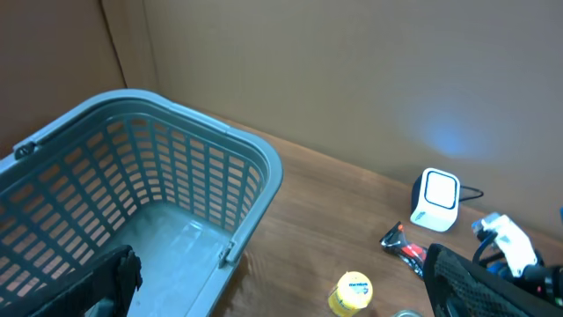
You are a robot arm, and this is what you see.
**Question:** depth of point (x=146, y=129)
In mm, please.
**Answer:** about 463 millimeters

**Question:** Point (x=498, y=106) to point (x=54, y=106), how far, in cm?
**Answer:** about 90.4 centimeters

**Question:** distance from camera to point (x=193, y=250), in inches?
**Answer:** about 21.3 inches

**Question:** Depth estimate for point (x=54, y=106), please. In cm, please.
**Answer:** about 58.4 centimeters

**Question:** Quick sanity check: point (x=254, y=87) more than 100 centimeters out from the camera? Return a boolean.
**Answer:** false

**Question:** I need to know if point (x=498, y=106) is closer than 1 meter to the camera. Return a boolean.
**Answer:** true

